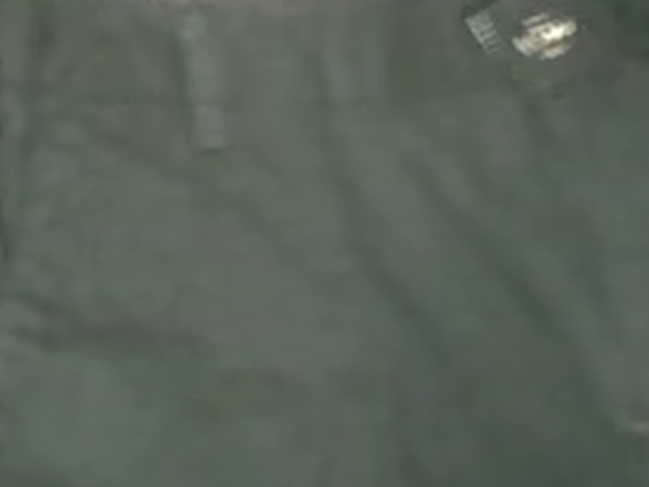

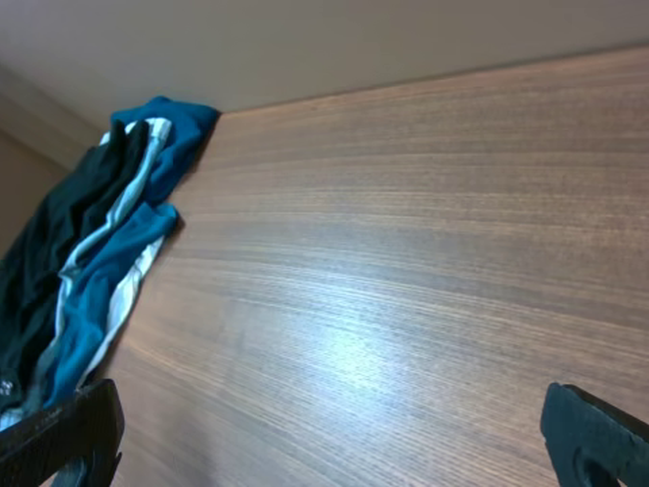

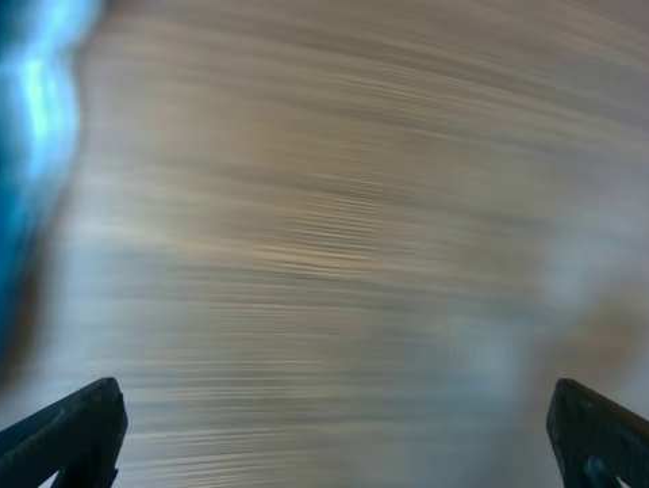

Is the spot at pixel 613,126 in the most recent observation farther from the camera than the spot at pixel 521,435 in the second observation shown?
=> yes
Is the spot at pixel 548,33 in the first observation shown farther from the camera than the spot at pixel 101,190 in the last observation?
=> yes
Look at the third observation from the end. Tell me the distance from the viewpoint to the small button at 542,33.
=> 14.7 in
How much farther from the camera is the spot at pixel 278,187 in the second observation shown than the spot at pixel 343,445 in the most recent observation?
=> 11.6 in
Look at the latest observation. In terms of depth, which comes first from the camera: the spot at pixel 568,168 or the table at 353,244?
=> the table at 353,244
